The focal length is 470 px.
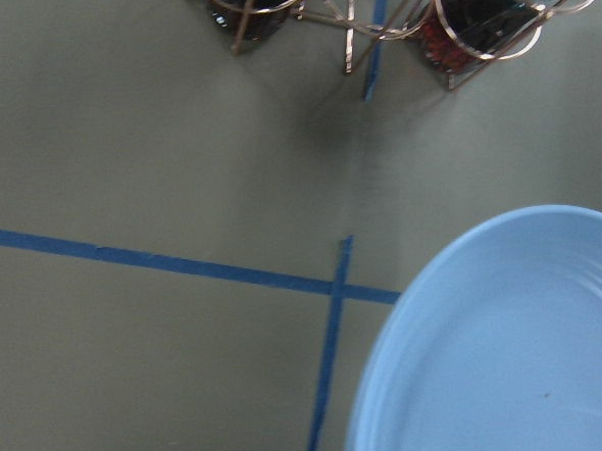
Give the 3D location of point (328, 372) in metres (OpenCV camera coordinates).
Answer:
(0.019, 0.104, 0.332)

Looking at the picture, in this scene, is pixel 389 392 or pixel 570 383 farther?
pixel 570 383

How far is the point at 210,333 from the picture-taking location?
12.53 inches

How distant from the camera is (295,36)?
1.197ft

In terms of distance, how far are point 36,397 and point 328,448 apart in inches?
7.46

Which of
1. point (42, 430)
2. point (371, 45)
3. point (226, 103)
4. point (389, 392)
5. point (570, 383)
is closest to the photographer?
point (389, 392)

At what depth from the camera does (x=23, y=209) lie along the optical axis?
0.999ft

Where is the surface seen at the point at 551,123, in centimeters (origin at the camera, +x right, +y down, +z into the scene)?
(21.7, -8.8, 40.8)

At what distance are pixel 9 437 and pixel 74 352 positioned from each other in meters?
0.059

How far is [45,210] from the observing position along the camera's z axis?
1.008ft

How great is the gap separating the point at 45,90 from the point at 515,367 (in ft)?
1.066

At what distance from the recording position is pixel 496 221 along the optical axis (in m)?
0.195

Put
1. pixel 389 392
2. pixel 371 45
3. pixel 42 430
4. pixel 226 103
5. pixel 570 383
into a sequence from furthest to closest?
pixel 371 45 → pixel 226 103 → pixel 42 430 → pixel 570 383 → pixel 389 392

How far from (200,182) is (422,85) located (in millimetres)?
194

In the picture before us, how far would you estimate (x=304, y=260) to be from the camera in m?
0.340

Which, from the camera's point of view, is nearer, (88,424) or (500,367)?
(500,367)

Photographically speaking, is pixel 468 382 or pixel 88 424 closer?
pixel 468 382

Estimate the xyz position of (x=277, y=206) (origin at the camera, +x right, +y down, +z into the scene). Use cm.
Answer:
(-1.7, -1.4, 34.2)

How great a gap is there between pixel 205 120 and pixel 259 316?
0.143 meters

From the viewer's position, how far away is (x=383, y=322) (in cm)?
34.6

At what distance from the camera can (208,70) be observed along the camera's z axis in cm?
34.5

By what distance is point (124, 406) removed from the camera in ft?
0.982
